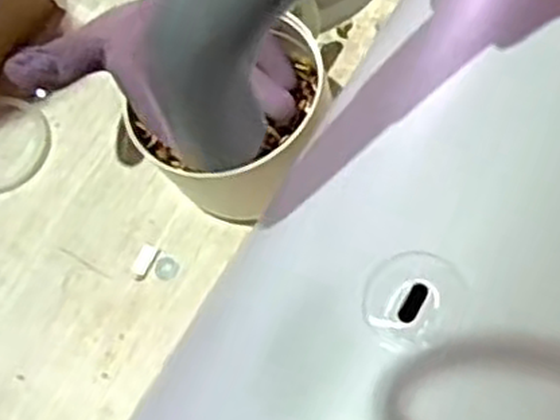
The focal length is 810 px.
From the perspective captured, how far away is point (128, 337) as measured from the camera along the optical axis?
1.596 feet

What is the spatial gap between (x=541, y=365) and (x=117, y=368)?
0.317 meters

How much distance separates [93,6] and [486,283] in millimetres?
445

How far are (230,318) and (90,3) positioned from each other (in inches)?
16.13

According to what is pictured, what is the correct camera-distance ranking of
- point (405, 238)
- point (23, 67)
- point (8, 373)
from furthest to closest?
point (8, 373)
point (23, 67)
point (405, 238)

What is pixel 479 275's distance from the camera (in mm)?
214

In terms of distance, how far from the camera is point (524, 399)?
207 millimetres

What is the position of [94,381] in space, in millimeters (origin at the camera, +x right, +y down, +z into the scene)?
(-95, 89, 481)

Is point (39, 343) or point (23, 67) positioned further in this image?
point (39, 343)

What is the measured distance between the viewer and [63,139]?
545 mm

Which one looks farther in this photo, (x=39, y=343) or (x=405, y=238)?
(x=39, y=343)

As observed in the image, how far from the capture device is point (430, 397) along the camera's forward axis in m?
0.203

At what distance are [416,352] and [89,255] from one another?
0.338 metres

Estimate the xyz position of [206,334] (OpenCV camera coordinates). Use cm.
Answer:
(-1.9, 3.3, 23.9)

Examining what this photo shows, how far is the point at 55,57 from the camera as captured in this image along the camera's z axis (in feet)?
1.491

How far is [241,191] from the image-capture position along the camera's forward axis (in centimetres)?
48.8

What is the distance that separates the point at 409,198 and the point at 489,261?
2.8 centimetres

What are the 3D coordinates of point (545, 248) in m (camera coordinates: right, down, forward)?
(0.075, 0.011, 0.223)

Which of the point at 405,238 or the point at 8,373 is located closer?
the point at 405,238

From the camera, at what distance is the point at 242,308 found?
0.233 m

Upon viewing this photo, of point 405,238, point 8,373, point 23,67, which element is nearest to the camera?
point 405,238

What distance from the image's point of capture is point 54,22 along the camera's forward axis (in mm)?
582

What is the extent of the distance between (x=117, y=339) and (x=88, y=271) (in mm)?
47
